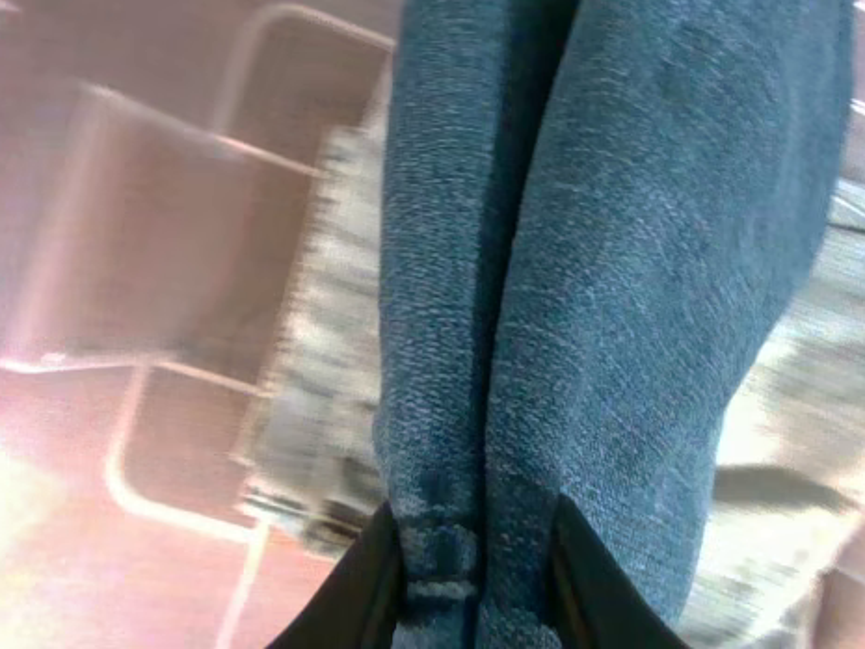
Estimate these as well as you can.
Aligning the TCP with the bin near (166,408) requires a shift to the left.
The axial distance from the jaws to the bin near (166,408) is 166 millimetres.
